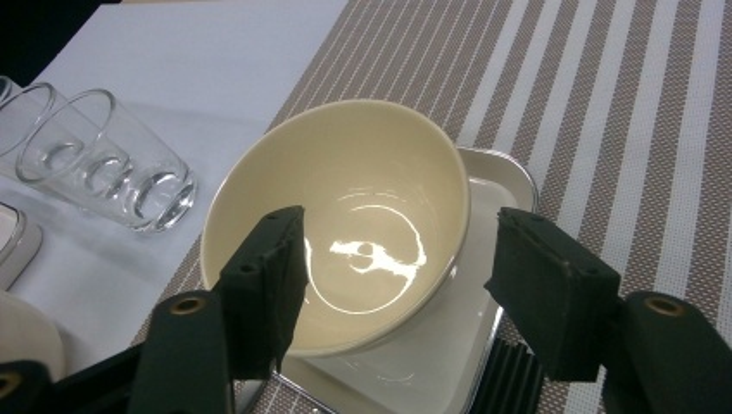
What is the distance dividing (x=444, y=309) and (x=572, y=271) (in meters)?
0.124

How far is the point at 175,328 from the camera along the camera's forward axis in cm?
6.2

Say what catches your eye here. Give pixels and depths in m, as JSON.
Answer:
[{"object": "striped mat", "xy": [622, 130], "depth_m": 0.208}, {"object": "small square tray", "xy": [466, 344], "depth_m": 0.178}]

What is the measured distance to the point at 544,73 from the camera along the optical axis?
0.795ft

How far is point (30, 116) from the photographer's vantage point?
30.0cm

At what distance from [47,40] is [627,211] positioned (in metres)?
0.934

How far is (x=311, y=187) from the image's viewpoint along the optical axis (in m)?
0.211

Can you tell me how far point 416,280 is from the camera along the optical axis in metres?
0.190

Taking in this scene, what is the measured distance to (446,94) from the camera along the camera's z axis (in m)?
0.260

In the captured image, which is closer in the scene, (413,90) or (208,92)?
(413,90)

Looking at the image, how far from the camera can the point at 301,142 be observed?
7.80 inches

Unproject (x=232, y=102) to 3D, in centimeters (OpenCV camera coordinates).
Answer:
(-11.8, -9.5, 33.4)

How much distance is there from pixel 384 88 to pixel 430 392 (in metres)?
0.207

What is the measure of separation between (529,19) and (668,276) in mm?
197

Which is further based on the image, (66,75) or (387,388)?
(66,75)

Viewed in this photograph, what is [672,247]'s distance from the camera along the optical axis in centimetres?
17.3

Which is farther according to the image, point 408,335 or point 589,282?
point 408,335

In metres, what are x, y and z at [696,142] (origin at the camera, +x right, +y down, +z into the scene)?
(0.171, -0.034, 0.192)
